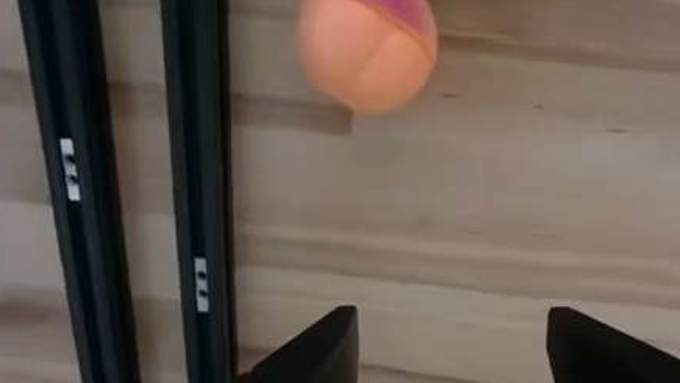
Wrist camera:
<question>sideways and vertical correction to aim the gripper at the peach ball (millimeters)? Say it as you would aloud.</question>
<answer>left: twenty-five millimetres; up: sixty-four millimetres</answer>
<question>I need the approach-axis distance from the fingertips to the black rail. (Unit: millimeters) Say it as you would aloud.</question>
<answer>one hundred twenty-five millimetres</answer>
<question>How far ahead along the tool axis is the peach ball from the TCP (millimeters)? Say it as you would aloud.</question>
<answer>ninety-five millimetres</answer>
<question>Work out how far left or right the black rail is from the claw. (Unit: millimeters) Say it as you would aloud.</question>
<answer>left: one hundred sixty-five millimetres</answer>
